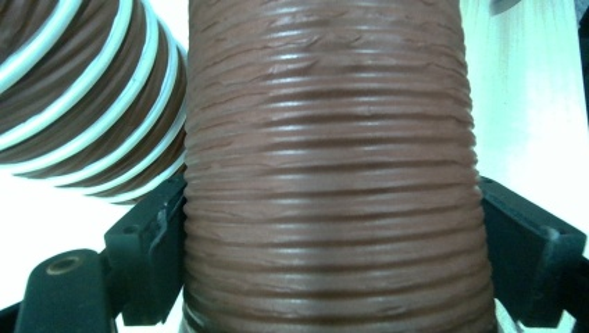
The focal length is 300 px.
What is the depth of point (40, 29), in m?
0.07
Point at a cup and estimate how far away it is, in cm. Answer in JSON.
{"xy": [334, 181], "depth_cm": 5.5}
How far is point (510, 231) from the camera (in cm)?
6.6
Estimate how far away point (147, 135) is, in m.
0.12
